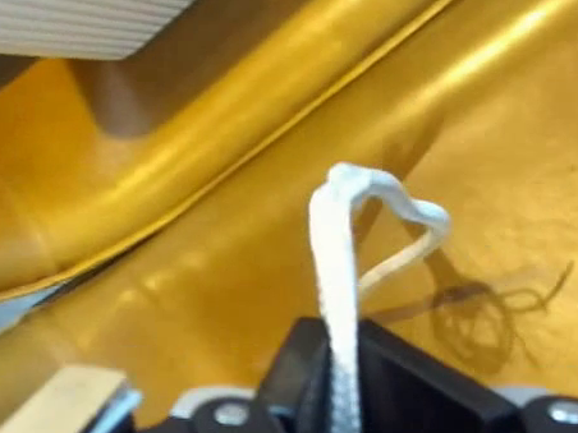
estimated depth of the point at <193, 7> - 0.459 m
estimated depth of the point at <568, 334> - 0.414 m
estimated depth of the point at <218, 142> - 0.457 m
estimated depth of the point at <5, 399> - 0.425 m
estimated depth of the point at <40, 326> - 0.461 m
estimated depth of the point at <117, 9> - 0.395 m
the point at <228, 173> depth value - 0.466 m
